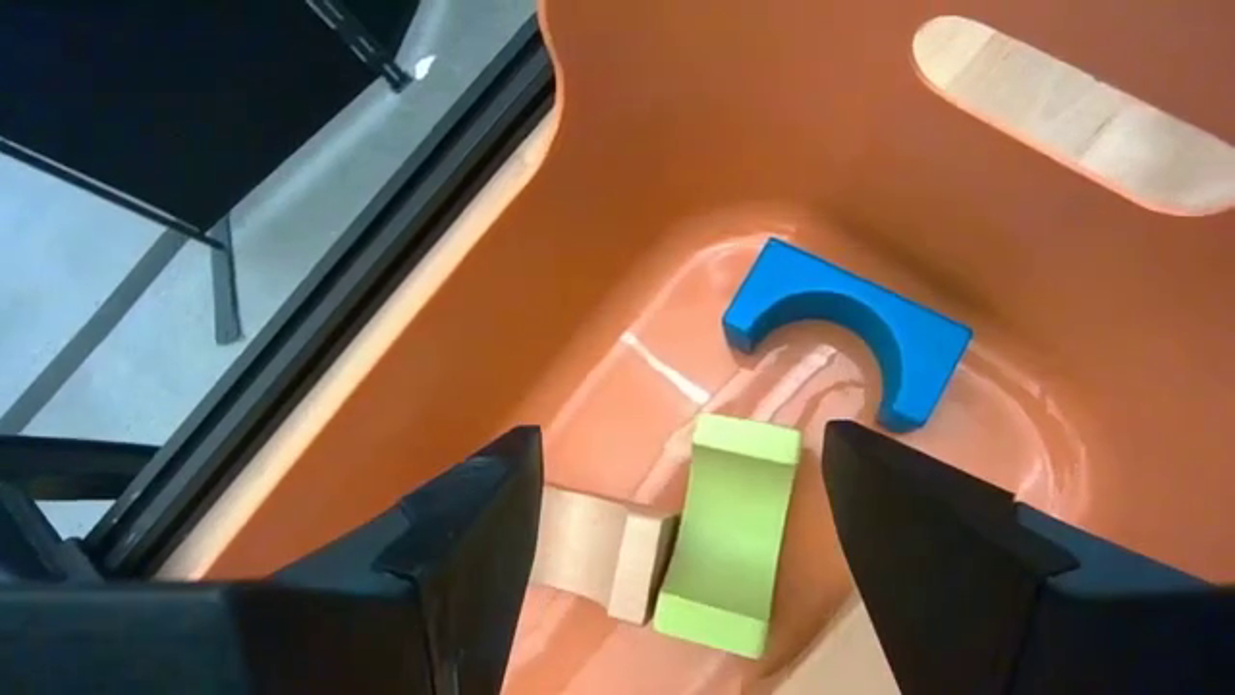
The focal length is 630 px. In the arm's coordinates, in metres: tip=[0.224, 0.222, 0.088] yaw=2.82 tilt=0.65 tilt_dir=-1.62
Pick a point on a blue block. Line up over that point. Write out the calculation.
Blue block: pixel (795, 288)
Spot straight below the gripper: (711, 487)
Gap right in the picture ≈ 0.027 m
Gap up in the picture ≈ 0.053 m
Picture right, in the arm's axes = (cos(yaw), sin(yaw)) = (cos(2.82), sin(2.82)) = (-0.949, 0.316)
Picture up, in the arm's axes = (-sin(yaw), cos(yaw)) = (-0.316, -0.949)
Move = gap right × picture right + gap up × picture up = 0.027 × (-0.949, 0.316) + 0.053 × (-0.316, -0.949) = (-0.042, -0.042) m
Target = tip + move = (0.224, 0.222) + (-0.042, -0.042) = (0.182, 0.180) m
Distance to move = √((-0.042)² + (-0.042)²) = 0.059 m
Lined up before moving (within 0.02 m)? 0.059 ≥ 0.02, so no
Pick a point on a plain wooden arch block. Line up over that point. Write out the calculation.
Plain wooden arch block: pixel (606, 537)
Spot straight below the gripper: (711, 487)
Gap right in the picture ≈ -0.031 m
Gap up in the picture ≈ -0.014 m
Picture right, in the arm's axes = (cos(yaw), sin(yaw)) = (cos(2.82), sin(2.82)) = (-0.949, 0.316)
Picture up, in the arm's axes = (-sin(yaw), cos(yaw)) = (-0.316, -0.949)
Move = gap right × picture right + gap up × picture up = -0.031 × (-0.949, 0.316) + (-0.014) × (-0.316, -0.949) = (0.034, 0.003) m
Target = tip + move = (0.224, 0.222) + (0.034, 0.003) = (0.258, 0.225) m
Distance to move = √(0.034² + 0.003²) = 0.034 m
Lined up before moving (within 0.02 m)? 0.034 ≥ 0.02, so no
